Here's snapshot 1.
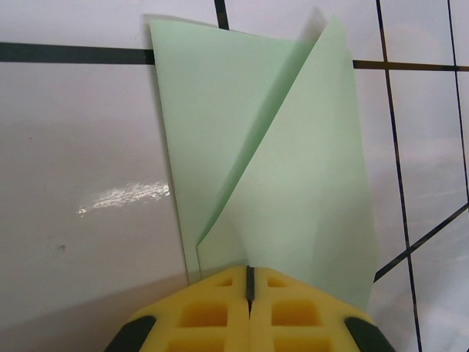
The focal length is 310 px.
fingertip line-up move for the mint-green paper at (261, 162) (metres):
right: 0.004 / up: 0.029
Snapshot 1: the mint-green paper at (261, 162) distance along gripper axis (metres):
0.025
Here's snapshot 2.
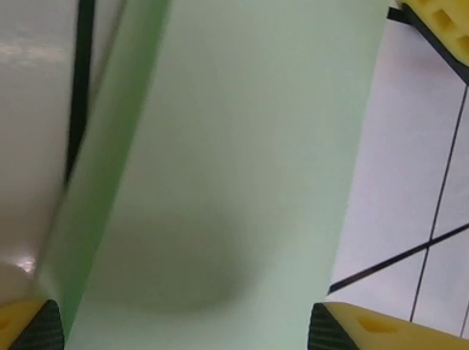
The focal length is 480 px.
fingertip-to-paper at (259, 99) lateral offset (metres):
right: 0.019
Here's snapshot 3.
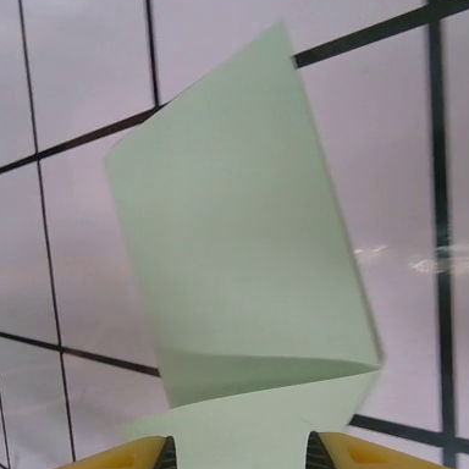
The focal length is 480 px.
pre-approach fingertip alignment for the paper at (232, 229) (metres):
left: 0.002 / up: 0.017
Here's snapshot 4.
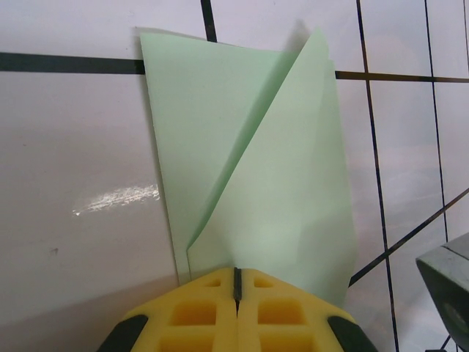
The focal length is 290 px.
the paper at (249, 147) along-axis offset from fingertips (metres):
0.029
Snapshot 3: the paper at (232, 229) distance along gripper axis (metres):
0.081
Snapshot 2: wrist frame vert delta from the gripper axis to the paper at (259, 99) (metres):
up: 0.029
